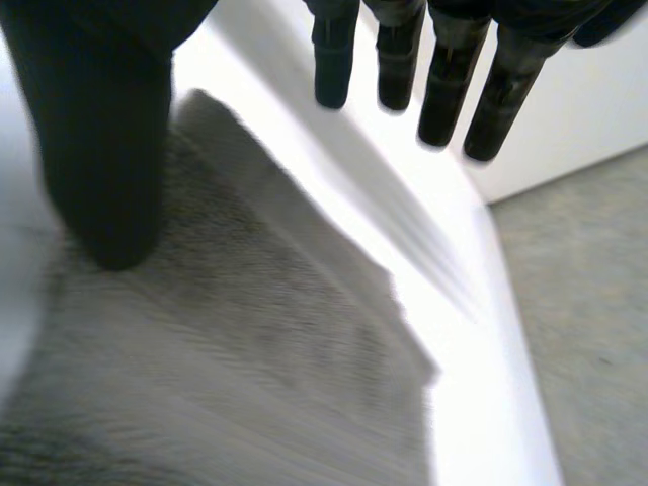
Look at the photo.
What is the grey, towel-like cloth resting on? A white surface
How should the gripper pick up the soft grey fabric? Pinch an edge gently and lift slowly
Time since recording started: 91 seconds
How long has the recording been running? The recording has been running for 91 seconds.
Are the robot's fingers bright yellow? No, they're black
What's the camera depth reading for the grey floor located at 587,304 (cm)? Roughly 63.6 cm
